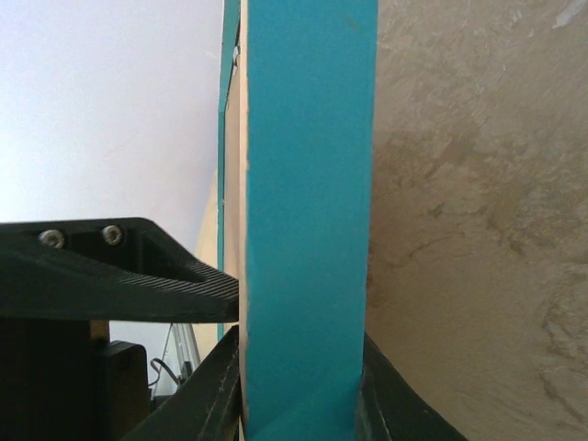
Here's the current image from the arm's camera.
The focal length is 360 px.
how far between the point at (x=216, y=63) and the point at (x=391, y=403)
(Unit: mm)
~778 mm
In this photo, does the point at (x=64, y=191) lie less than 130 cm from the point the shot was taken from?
yes
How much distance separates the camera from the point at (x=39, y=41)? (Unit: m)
~0.609 m
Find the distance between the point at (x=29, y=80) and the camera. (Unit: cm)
~62.2 cm
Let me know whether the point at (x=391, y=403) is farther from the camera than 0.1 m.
no
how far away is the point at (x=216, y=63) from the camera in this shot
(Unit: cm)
~73.1 cm
